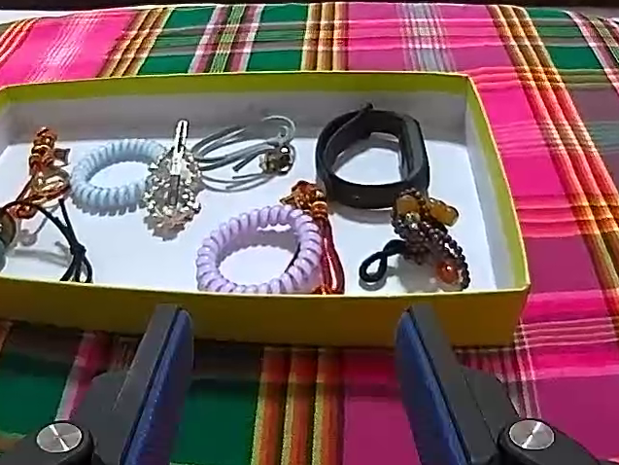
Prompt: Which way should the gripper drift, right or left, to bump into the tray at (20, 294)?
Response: Left

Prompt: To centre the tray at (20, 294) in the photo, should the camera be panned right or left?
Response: Left

